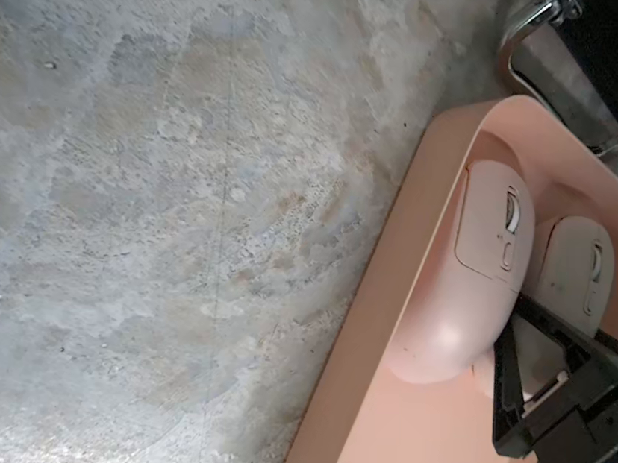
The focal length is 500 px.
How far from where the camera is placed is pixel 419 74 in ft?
0.729

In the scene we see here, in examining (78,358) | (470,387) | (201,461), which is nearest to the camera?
(78,358)

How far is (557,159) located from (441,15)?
0.290ft

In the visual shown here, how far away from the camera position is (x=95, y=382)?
198 mm

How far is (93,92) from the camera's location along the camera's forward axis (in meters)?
0.176

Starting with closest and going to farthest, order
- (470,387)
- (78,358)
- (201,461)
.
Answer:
(78,358) < (201,461) < (470,387)

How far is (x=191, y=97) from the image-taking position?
187 mm

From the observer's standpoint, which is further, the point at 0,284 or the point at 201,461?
the point at 201,461

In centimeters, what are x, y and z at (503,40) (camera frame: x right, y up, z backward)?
(9.1, 8.4, -22.2)

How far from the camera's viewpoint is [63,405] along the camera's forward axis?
196mm

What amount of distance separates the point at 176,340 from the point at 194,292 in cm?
1.9

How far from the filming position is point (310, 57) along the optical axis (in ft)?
0.658

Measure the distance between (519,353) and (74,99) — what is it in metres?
0.221

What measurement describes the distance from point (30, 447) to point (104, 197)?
8.7 cm

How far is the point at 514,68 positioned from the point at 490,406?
18.9 centimetres

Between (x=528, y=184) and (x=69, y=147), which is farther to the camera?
(x=528, y=184)

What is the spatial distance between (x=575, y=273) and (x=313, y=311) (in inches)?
5.82

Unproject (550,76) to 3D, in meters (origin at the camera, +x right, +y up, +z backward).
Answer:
(0.131, 0.079, -0.254)

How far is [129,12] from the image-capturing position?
0.174 metres

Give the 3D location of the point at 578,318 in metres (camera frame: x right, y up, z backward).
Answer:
(0.150, -0.046, -0.258)

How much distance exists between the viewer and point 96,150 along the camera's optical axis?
18.0 centimetres

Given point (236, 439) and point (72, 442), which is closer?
point (72, 442)

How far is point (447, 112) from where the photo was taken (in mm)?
222
